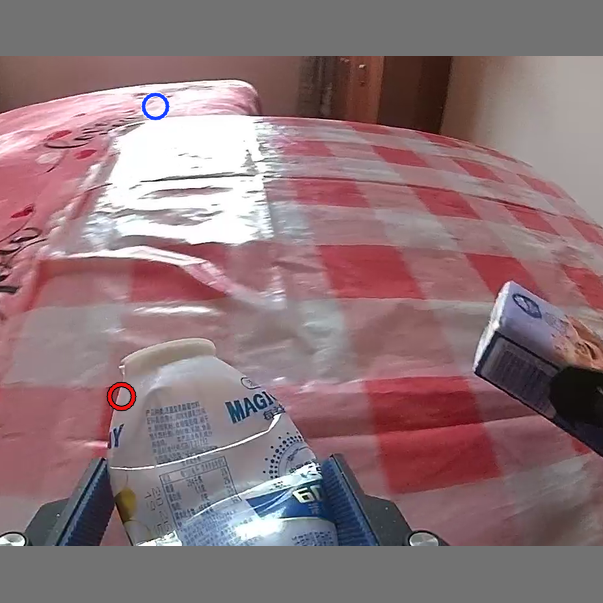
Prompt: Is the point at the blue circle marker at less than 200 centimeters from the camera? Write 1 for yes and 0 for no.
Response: 1

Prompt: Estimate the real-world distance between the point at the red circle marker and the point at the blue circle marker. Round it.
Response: ~115 centimeters.

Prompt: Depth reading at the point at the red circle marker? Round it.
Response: ~11 centimeters.

